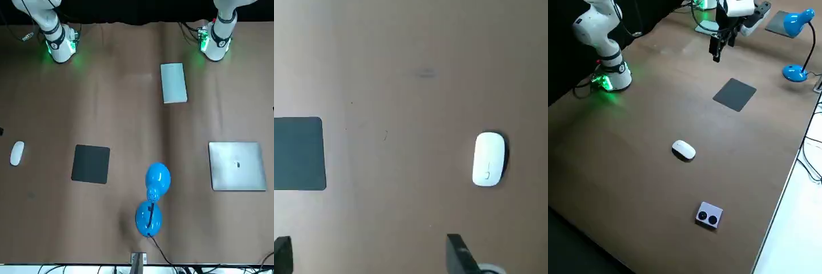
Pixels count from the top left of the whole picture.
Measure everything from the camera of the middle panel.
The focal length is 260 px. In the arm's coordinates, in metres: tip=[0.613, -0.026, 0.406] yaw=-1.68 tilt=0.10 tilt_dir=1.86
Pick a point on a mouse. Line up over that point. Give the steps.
Mouse: at (488, 158)
Going straight down, the gripper lands at: (399, 141)
Gap right in the picture ≈ 0.176 m
Gap up in the picture ≈ -0.028 m
Picture right, in the arm's axes = (cos(yaw), sin(yaw)) = (cos(-1.68), sin(-1.68)) = (-0.109, -0.994)
Picture up, in the arm's axes = (-sin(yaw), cos(yaw)) = (0.994, -0.109)
Move = gap right · picture right + gap up · picture up = 0.176 · (-0.109, -0.994) + (-0.028) · (0.994, -0.109) = (-0.047, -0.172) m
New position = tip + move = (0.613, -0.026) + (-0.047, -0.172) = (0.566, -0.198) m
Distance to move = √((-0.047)² + (-0.172)²) = 0.178 m
Lined up before moving (within 0.02 m)? 0.178 ≥ 0.02, so no
